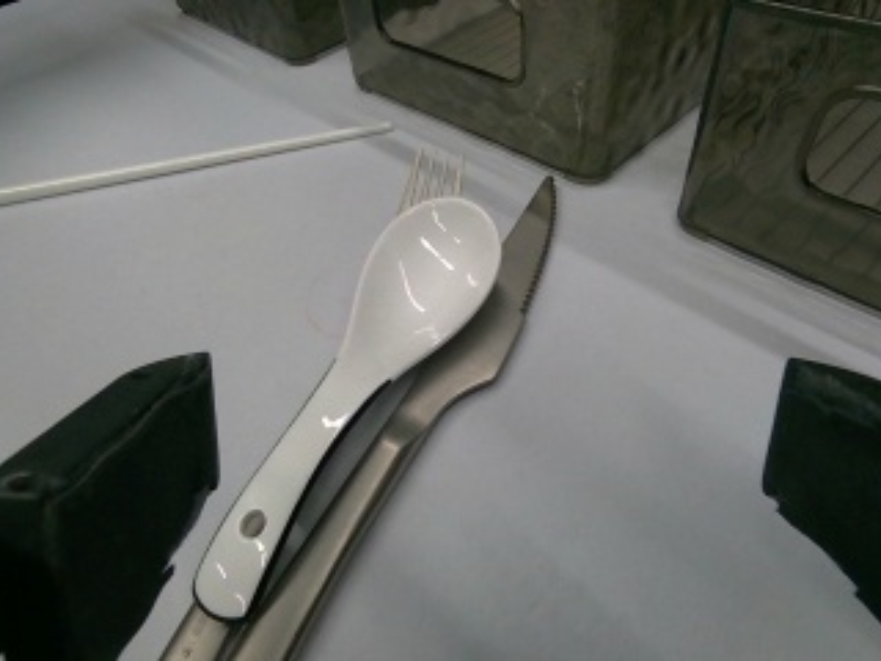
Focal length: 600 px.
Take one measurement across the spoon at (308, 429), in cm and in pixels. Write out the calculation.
Physical span ≈ 12.9 cm
Endpoints: (196, 578), (478, 208)
Span in the image = √((478 − 196)² + (578 − 208)²) = 465 px
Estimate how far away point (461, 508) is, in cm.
14.9
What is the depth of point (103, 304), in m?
0.22
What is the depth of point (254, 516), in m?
0.14
